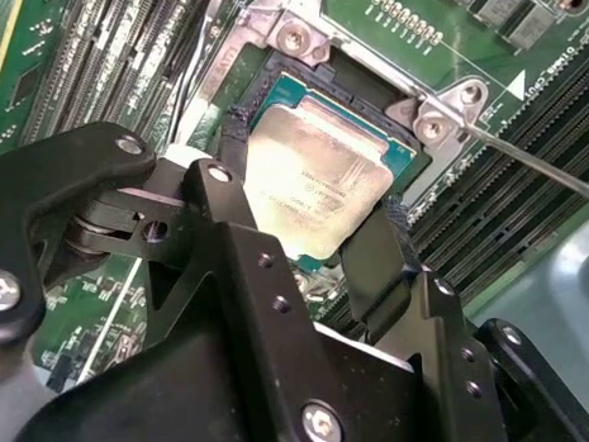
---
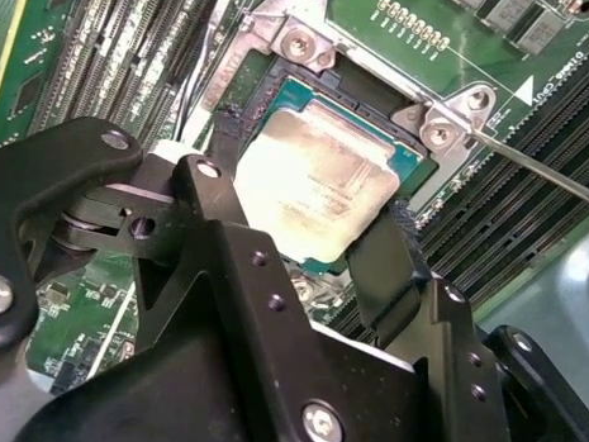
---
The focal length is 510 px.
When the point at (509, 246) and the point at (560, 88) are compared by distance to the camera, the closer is the point at (560, 88).
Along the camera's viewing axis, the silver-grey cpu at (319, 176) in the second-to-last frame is 14.4cm out.
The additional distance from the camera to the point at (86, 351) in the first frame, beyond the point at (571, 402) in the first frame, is 10.2cm.
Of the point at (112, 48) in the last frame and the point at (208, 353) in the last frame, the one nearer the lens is the point at (208, 353) in the last frame.
